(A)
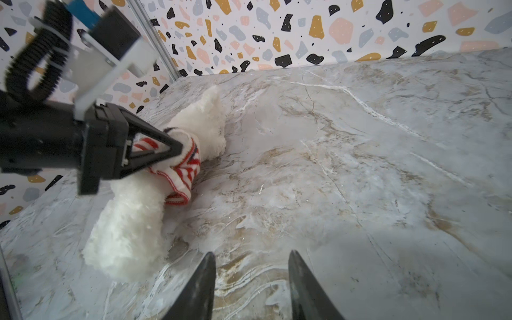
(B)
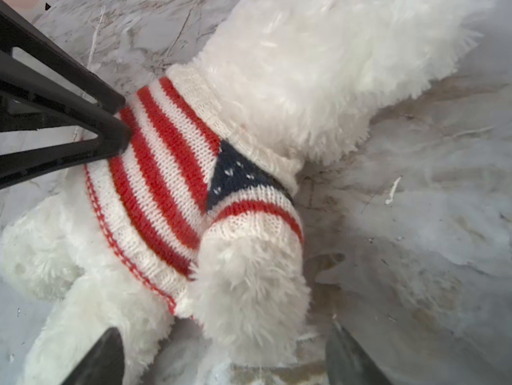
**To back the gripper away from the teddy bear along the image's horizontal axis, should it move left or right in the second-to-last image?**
right

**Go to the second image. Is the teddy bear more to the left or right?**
left

